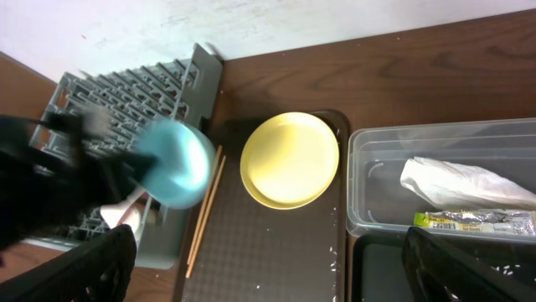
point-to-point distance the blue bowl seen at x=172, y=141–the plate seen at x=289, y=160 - 8.3 inches
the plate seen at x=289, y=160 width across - 7.3 inches
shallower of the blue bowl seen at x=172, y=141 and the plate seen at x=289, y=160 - the blue bowl
